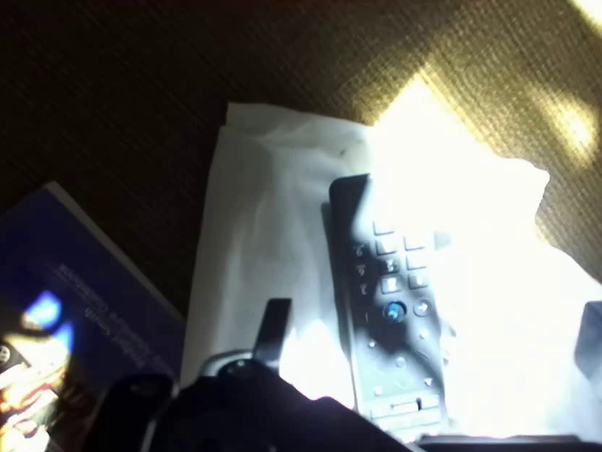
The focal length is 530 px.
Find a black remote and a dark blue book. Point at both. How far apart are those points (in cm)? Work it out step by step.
Black remote: at (382, 251), depth ≈ 24.5 cm
Dark blue book: at (36, 318), depth ≈ 25.7 cm
Gap in the image plane ≈ 17.0 cm
Depth gap = 25.7 - 24.5 = 1.2 cm
Total distance = sqrt(gap in the image plane^2 + depth gap^2) = sqrt(17.0^2 + 1.2^2) = 17.0 cm
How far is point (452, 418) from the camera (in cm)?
27.2
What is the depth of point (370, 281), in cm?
24.8
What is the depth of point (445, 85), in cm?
25.6
